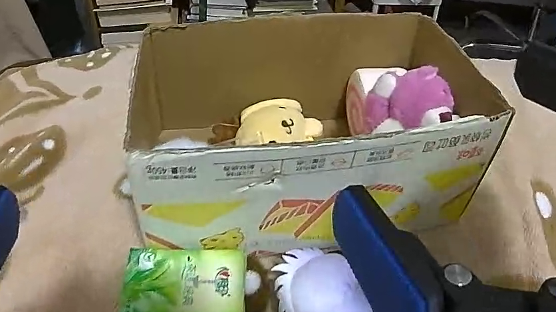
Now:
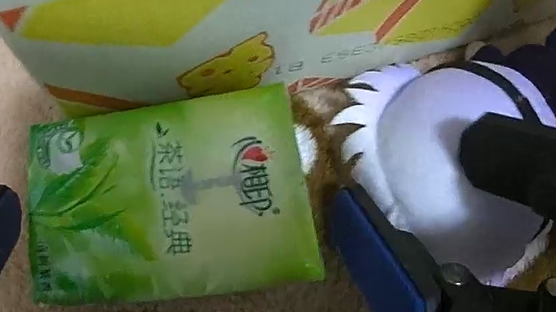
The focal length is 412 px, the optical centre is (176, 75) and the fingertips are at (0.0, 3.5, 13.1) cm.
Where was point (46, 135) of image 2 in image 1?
[138, 253]
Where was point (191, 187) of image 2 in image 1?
[197, 282]
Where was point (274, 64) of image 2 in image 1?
[243, 240]
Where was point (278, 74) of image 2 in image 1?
[246, 245]
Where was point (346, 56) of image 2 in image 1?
[280, 242]
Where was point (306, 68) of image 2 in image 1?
[259, 244]
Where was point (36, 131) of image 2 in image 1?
[133, 250]
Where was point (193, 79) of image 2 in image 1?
[207, 241]
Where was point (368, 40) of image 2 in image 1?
[290, 237]
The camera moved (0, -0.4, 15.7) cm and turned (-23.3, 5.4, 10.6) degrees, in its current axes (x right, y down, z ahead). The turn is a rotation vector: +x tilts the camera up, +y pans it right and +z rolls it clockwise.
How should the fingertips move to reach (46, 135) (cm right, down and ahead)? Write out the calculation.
In image 1: (138, 253)
Lens distortion: too large to triangulate
Estimated depth ≈ 11.1 cm
Right of the camera ≈ -3.7 cm
Down from the camera ≈ 1.7 cm
From the fingertips = (right, down, depth) - fingertips = (-3.7, 1.7, 11.1) - (0.0, 3.5, 13.1) = (-3.7, -1.8, -2.0) cm
Would the fingertips close on that exact spot? no
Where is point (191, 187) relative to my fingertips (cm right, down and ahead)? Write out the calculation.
In image 1: (197, 282)
Lens distortion: too large to triangulate
Estimated depth ≈ 9.6 cm
Right of the camera = (x - centre x) * depth / focal length = (191 - 176) * 9.6 / 412 = 0.3 cm
Down from the camera = (y - centre y) * depth / focal length = (187 - 75) * 9.6 / 412 = 2.6 cm
From the fingertips = (right, down, depth) - fingertips = (0.3, 2.6, 9.6) - (0.0, 3.5, 13.1) = (0.3, -0.9, -3.5) cm
Would the fingertips close on that exact spot? maybe
